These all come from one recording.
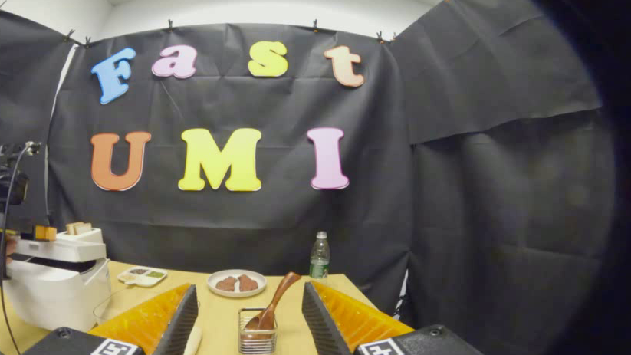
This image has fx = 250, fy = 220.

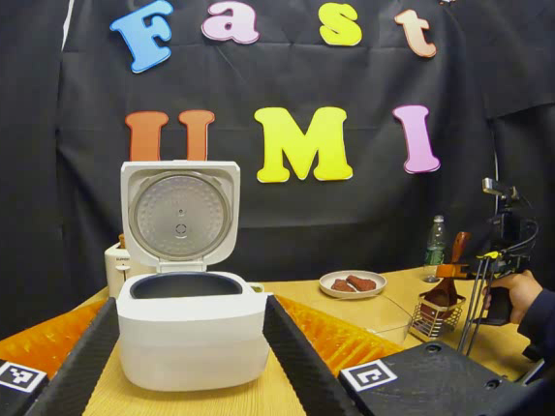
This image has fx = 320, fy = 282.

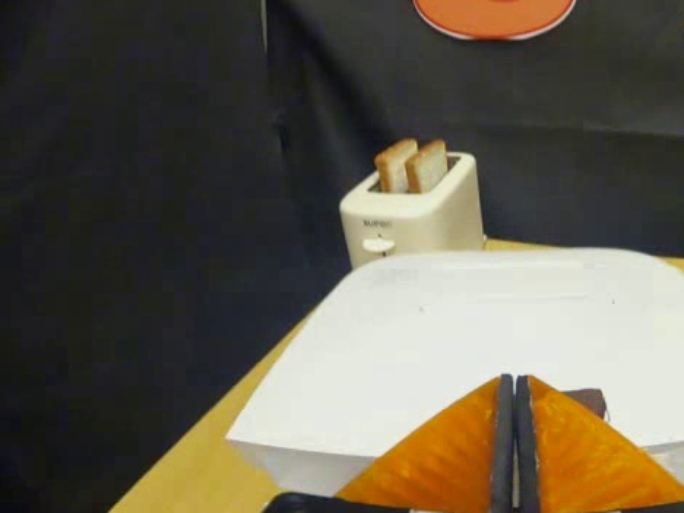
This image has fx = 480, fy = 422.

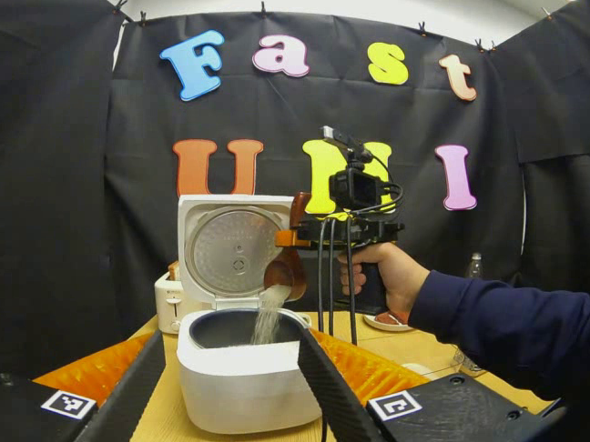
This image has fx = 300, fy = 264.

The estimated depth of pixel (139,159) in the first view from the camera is 33.4 in.
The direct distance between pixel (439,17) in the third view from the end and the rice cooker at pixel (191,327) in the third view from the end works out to 59.8 in.
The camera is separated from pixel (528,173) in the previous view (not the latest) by 25.8 in.
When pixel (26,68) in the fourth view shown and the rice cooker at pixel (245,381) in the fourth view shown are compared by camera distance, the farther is pixel (26,68) in the fourth view shown.
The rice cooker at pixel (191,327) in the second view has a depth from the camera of 12.6 in.
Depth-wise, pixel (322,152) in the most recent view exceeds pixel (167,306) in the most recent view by 14.1 in.
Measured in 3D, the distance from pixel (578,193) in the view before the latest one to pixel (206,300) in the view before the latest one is 26.2 in.
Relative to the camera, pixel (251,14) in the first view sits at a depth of 41.6 in.
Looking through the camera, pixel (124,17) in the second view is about 33.9 in away.
